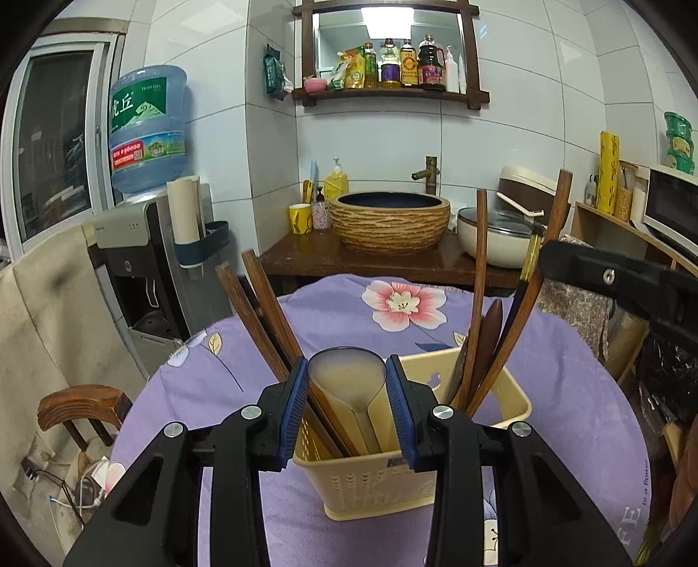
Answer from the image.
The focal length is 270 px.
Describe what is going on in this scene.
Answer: A gripper with two blue-tipped fingers is at a ladle-like utensil in a pale yellow basket, which also holds several wooden sticks. The basket sits on a purple floral cloth. Behind it are a basin with a tap, a water dispenser and shelves of bottles and other household items.
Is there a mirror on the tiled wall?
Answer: Yes, a mirror with a dark wooden frame hangs on the wall.
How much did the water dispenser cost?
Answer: The photo can't show its price.
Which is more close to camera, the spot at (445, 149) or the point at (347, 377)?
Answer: point at (347, 377)
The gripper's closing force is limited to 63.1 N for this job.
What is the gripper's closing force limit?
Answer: The closing force limit is 63.1 N.
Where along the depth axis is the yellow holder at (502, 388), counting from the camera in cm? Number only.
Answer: 15.5
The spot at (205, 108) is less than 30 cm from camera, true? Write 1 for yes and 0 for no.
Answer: 0
